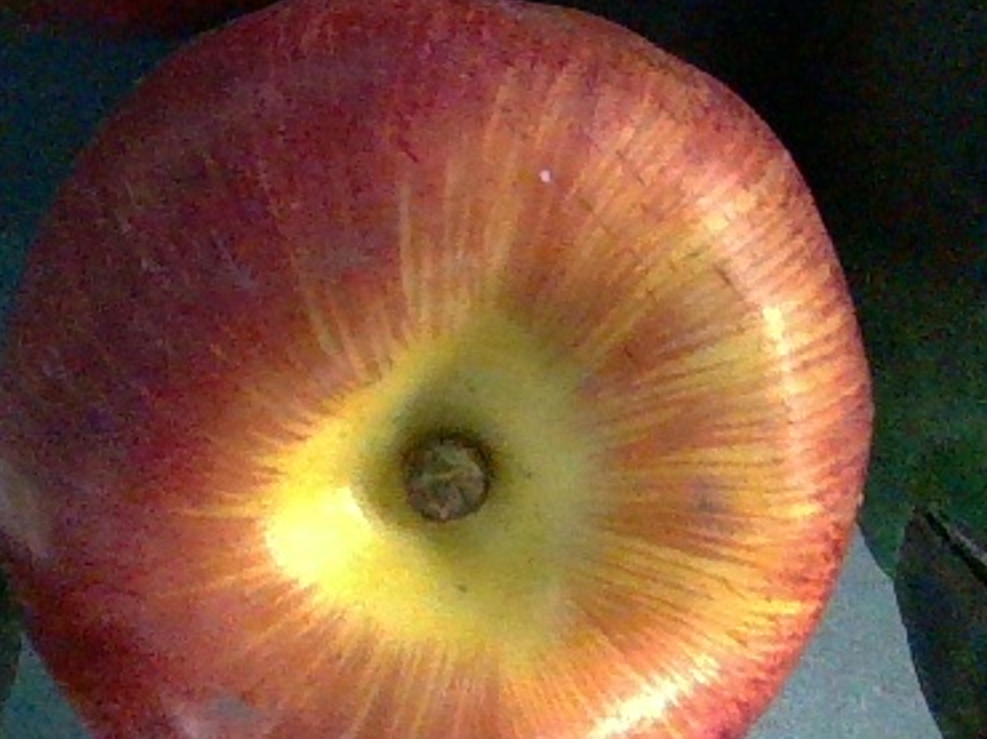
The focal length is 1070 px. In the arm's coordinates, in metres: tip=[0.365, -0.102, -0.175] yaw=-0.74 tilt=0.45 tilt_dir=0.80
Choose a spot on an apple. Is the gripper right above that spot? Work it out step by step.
Apple: at (428, 441)
Going straight down, the gripper lands at: (457, 541)
Offset right in the picture: about -0.006 m
Offset up in the picture: about 0.014 m
Picture right, in the arm's axes = (cos(yaw), sin(yaw)) = (cos(-0.74), sin(-0.74)) = (0.738, -0.674)
Picture up, in the arm's axes = (-sin(yaw), cos(yaw)) = (0.674, 0.738)
Move = offset right * picture right + offset up * picture up = -0.006 * (0.738, -0.674) + 0.014 * (0.674, 0.738) = (0.005, 0.014) m
Goal = tip + move = (0.365, -0.102) + (0.005, 0.014) = (0.370, -0.088) m
Distance to move = sqrt(0.005^2 + 0.014^2) = 0.015 m
Lined up (within 0.02 m)? 0.015 < 0.02, so yes
